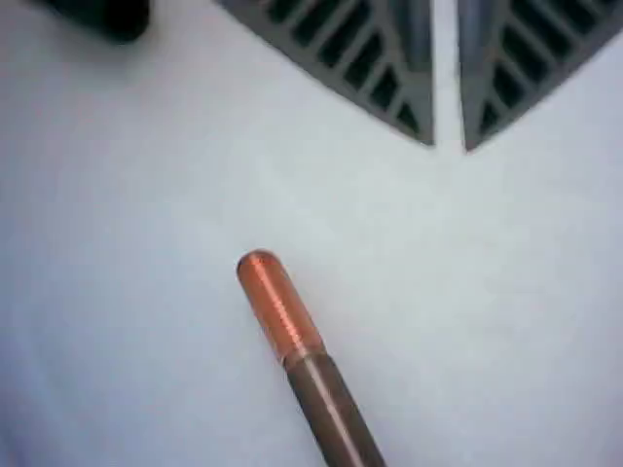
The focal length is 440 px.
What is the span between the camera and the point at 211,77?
0.151 metres

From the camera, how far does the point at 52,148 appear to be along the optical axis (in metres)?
0.152

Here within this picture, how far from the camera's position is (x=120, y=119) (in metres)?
0.151

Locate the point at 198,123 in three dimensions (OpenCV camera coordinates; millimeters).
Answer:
(-40, -39, 154)

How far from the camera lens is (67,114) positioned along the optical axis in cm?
14.9

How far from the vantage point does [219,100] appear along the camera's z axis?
6.03 inches

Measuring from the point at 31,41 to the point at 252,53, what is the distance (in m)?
0.072

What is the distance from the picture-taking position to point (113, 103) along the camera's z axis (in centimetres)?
15.0

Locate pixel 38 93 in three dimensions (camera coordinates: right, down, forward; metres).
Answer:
(-0.091, -0.047, 0.147)

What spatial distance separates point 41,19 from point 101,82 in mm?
26

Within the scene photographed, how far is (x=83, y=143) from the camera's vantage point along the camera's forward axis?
0.152 m

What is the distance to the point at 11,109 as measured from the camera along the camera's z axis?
5.78 inches

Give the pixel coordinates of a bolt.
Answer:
(283, 313)

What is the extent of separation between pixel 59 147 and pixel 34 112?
1.3 centimetres

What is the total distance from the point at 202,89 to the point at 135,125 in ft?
0.086
